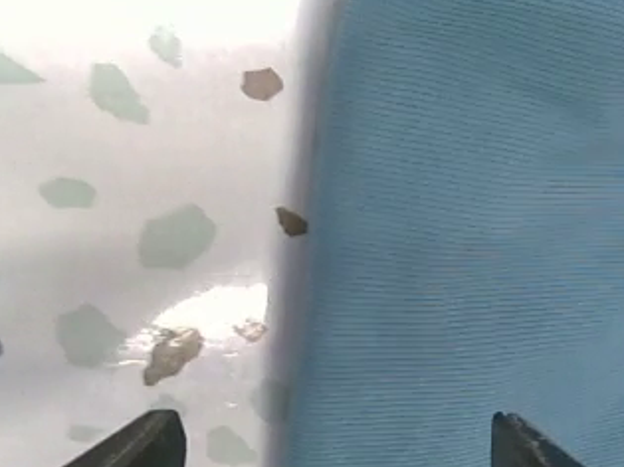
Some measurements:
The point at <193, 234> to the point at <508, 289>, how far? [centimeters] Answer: 8.6 cm.
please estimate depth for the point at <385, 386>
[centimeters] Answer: 20.3 cm.
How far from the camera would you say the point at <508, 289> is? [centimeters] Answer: 21.0 cm.
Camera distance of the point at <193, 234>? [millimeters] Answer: 192 mm.
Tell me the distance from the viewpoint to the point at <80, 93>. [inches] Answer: 6.9 in.
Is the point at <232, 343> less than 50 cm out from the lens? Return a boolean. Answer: True
